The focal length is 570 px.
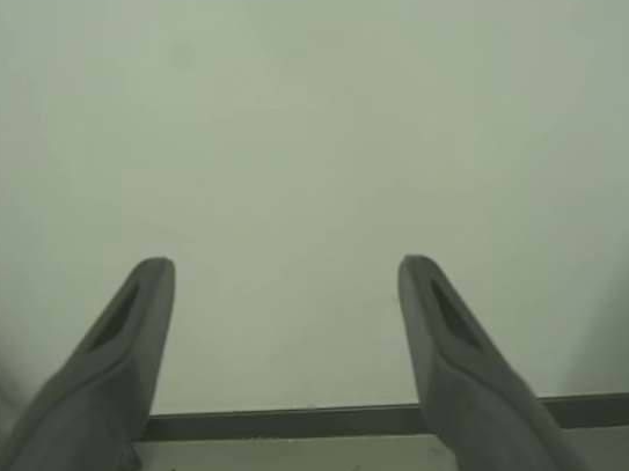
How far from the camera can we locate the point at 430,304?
0.096 m

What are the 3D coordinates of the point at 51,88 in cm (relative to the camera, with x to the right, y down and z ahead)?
(-27.8, -15.6, 60.0)

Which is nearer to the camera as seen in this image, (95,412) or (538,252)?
(95,412)

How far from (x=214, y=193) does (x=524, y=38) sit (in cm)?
33.9

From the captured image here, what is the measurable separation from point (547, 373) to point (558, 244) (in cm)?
17.0

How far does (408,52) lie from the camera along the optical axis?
51.0cm

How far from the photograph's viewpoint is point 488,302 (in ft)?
2.018

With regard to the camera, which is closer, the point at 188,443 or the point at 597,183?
the point at 597,183

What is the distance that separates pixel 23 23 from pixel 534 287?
1.938 feet

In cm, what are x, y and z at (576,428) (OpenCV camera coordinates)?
(31.1, 22.9, 65.9)

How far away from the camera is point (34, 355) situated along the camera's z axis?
81.2 cm

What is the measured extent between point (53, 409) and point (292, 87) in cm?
50.2

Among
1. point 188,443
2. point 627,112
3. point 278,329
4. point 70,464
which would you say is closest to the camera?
point 70,464

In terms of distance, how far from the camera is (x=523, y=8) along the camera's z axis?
473 millimetres

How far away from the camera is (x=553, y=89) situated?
1.634 feet

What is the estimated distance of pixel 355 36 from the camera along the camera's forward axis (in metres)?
0.512

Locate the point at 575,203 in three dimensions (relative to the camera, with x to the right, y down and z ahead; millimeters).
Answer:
(250, -31, 543)

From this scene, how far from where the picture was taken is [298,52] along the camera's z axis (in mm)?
530

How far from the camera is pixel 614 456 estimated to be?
622 mm

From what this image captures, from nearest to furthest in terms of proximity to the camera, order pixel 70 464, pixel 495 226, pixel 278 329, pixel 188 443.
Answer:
1. pixel 70 464
2. pixel 495 226
3. pixel 278 329
4. pixel 188 443

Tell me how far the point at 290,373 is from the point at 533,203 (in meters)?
0.367

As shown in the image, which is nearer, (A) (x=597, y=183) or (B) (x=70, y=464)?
(B) (x=70, y=464)

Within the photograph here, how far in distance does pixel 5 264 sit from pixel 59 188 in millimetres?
162
